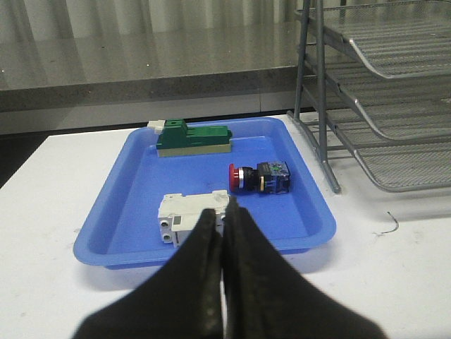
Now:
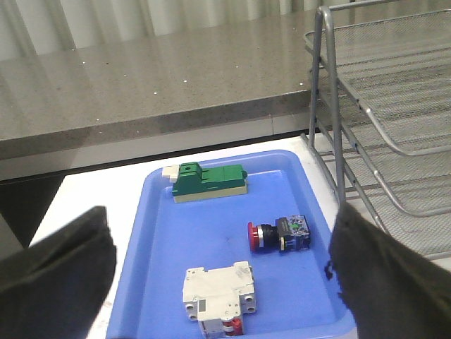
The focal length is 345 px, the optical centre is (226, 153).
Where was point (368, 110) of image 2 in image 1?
[351, 40]
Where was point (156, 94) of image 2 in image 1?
[148, 66]
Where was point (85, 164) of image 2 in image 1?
[70, 126]
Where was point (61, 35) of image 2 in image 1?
[60, 25]
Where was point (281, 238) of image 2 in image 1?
[261, 177]
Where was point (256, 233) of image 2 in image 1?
[236, 173]
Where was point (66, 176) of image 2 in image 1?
[50, 136]
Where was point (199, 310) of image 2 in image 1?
[174, 223]
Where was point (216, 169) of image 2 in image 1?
[202, 128]
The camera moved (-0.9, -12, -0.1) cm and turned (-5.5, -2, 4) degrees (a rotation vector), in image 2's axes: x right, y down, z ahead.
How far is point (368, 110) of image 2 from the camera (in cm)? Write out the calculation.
Match in image 1: (351, 40)
Lens distortion: small
Corrected for the turn = (351, 40) rotated by (5.5, 2, -4) degrees = (360, -9)
Shift in y = -9 - 110 = -119 px
Pixels from centre = -9 - 153 = -162 px
Depth = (focal length · move down - pixels from centre · move ahead) / shift = (345 · (-12) - (-162) · (-0.1)) / (-119) = (-4140 - 16.2) / (-119) = -4156.2 / (-119) = 34.9 cm
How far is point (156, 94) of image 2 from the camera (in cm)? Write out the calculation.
Match in image 1: (148, 66)
Lens distortion: small
Corrected for the turn = (148, 66) rotated by (5.5, 2, -4) degrees = (151, 36)
Shift in y = 36 - 94 = -58 px
Pixels from centre = 36 - 153 = -117 px
Depth = (focal length · move down - pixels from centre · move ahead) / shift = (345 · (-12) - (-117) · (-0.1)) / (-58) = (-4140 - 11.7) / (-58) = -4151.7 / (-58) = 71.6 cm
